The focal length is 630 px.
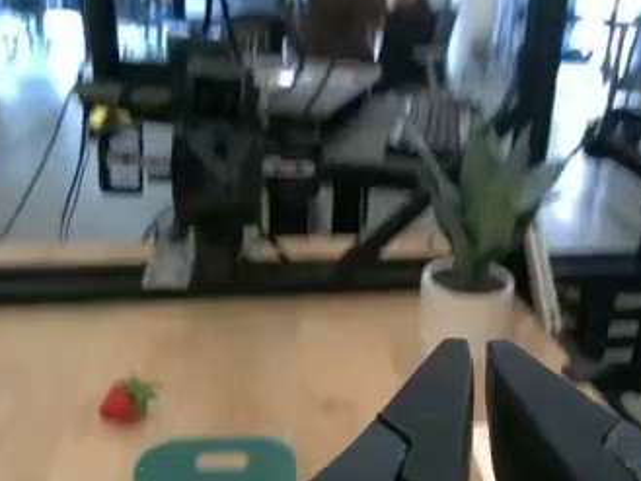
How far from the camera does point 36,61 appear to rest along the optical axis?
17.110 ft

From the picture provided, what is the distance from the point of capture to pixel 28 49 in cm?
518.0

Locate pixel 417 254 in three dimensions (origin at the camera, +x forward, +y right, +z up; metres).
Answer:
(0.854, 0.135, -0.019)

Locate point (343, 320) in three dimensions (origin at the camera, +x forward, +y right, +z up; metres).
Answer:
(0.716, 0.029, -0.091)

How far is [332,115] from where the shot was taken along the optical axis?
1.38 meters

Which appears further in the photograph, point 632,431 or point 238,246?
point 238,246

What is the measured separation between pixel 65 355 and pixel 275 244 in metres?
0.31

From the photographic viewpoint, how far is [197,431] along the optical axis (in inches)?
21.38

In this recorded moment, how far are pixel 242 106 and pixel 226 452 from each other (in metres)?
0.29

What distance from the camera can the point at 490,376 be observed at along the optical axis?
95mm

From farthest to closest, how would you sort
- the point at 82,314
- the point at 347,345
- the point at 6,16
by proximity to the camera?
the point at 6,16
the point at 82,314
the point at 347,345

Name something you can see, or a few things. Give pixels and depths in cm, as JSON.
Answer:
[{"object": "tub", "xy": [466, 310], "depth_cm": 61.0}]

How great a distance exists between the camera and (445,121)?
1272 millimetres

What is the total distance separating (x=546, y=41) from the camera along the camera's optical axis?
665mm

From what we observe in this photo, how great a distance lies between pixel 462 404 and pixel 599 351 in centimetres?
87.1

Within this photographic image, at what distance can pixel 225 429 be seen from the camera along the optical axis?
54.5 centimetres

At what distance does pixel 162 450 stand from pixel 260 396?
0.514ft

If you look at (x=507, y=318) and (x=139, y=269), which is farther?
(x=139, y=269)
